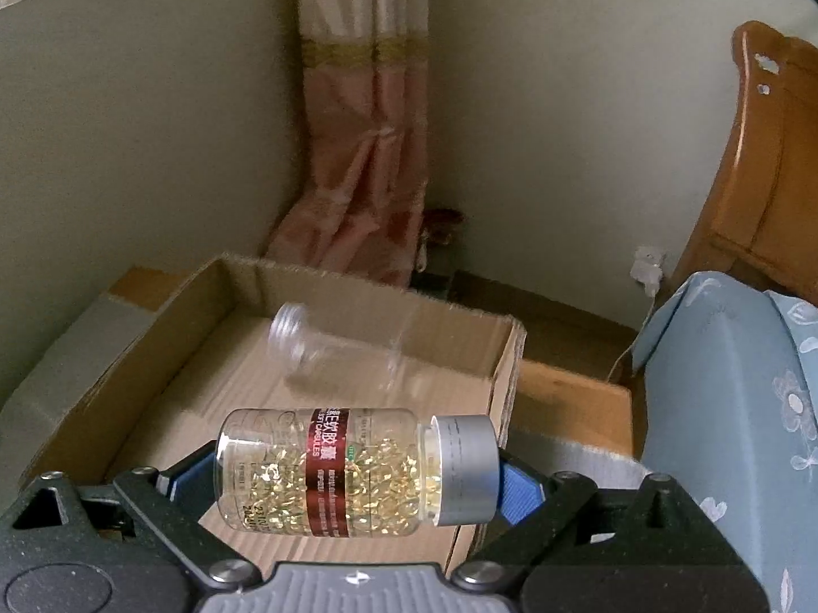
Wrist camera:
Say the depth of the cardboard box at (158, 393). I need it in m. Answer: 0.302
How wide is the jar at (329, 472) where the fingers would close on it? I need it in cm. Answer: 3.8
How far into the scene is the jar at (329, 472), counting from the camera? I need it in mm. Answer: 113
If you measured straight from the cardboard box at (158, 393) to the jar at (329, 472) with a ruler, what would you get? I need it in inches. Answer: 9.4
